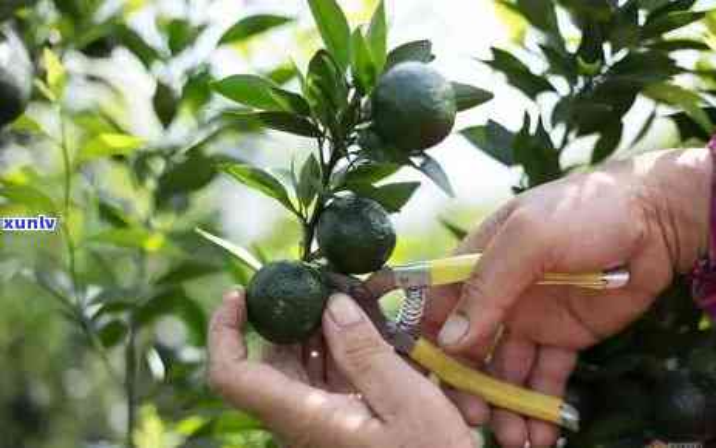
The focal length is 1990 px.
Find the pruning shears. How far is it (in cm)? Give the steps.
Pixel: (444, 362)
Endpoints: (330, 275), (577, 411)
Size in pixels = sqrt((577 - 330)^2 + (411 - 275)^2) = 282 px
Physical size ≈ 14.8 cm
Distance from the camera = focal length * physical size / size in pixels = 1990 * 14.8 / 282 = 104.4 cm
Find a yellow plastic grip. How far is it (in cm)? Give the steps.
Pixel: (470, 260)
Endpoints: (430, 268), (605, 283)
Size in pixels = sqrt((605 - 430)^2 + (283 - 268)^2) = 176 px
Physical size ≈ 9.1 cm
Distance from the camera = focal length * physical size / size in pixels = 1990 * 9.1 / 176 = 102.9 cm
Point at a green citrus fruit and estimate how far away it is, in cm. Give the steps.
Pixel: (413, 107)
Endpoints: (405, 62), (419, 150)
Size in pixels = sqrt((419 - 405)^2 + (150 - 62)^2) = 89 px
Physical size ≈ 4.4 cm
Distance from the camera = focal length * physical size / size in pixels = 1990 * 4.4 / 89 = 98.4 cm
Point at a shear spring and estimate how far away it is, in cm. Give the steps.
Pixel: (412, 311)
Endpoints: (407, 332), (416, 288)
Size in pixels = sqrt((416 - 407)^2 + (332 - 288)^2) = 45 px
Physical size ≈ 2.4 cm
Distance from the camera = focal length * physical size / size in pixels = 1990 * 2.4 / 45 = 106.1 cm
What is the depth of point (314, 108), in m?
1.012
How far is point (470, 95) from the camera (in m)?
1.028
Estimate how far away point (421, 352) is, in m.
1.045
